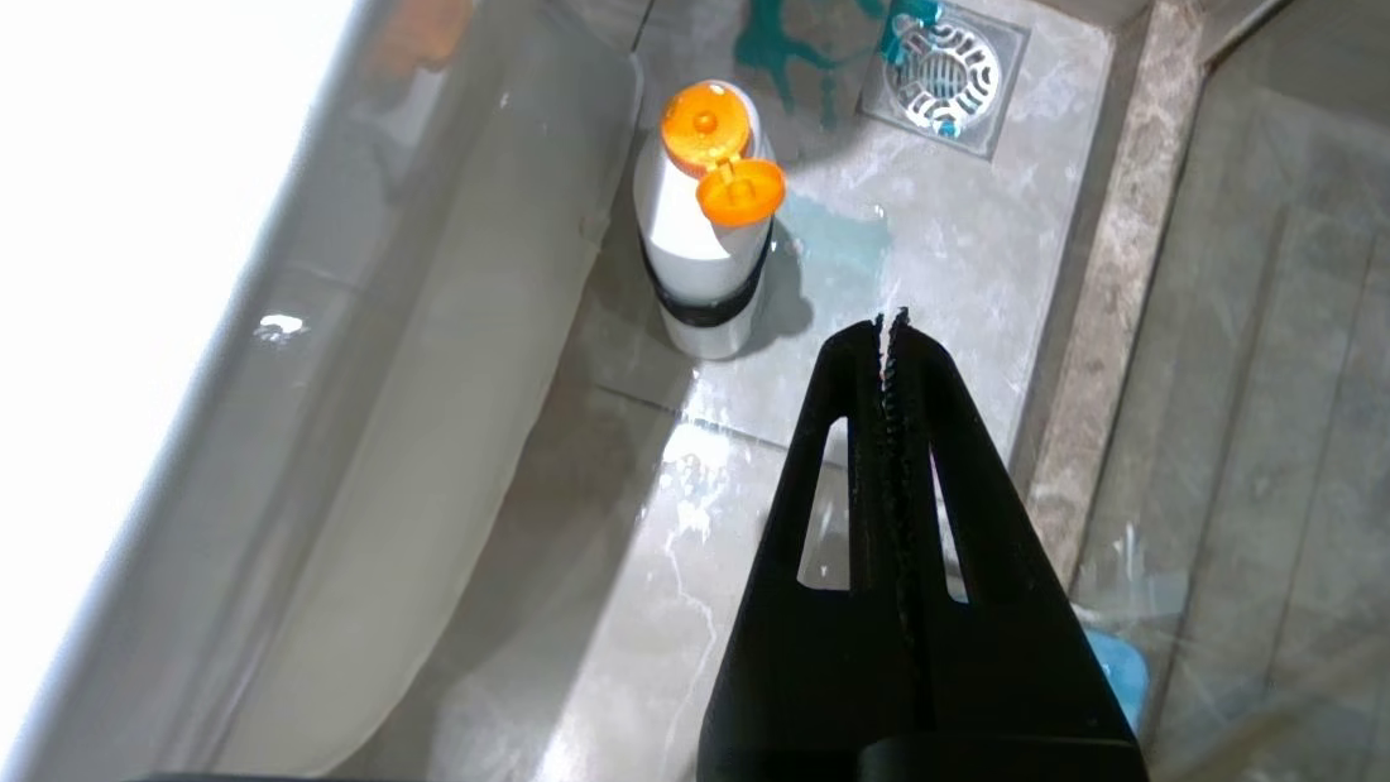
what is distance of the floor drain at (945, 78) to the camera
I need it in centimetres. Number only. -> 58.7
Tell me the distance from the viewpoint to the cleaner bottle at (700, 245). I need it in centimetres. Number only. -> 31.7
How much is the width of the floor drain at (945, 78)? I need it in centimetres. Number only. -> 10.2
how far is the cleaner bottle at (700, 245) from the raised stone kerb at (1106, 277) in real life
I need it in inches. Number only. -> 12.5
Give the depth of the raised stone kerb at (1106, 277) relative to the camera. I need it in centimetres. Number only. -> 52.7
